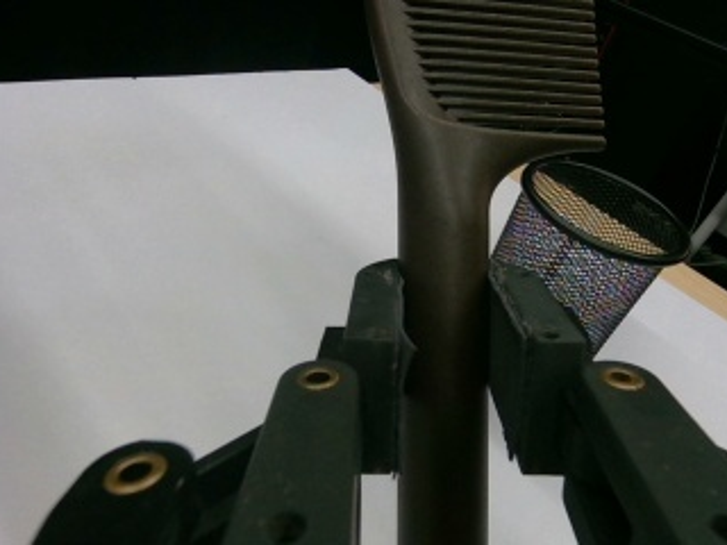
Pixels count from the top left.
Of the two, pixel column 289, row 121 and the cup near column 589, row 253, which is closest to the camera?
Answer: It looks like the cup near column 589, row 253 is nearer.
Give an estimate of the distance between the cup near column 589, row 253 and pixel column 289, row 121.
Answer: Roughly 31.3 cm.
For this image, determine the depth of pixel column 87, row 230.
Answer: Roughly 28.9 cm.
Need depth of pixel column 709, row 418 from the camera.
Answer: 28.2 cm from the camera.
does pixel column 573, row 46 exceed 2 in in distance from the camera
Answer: Yes.
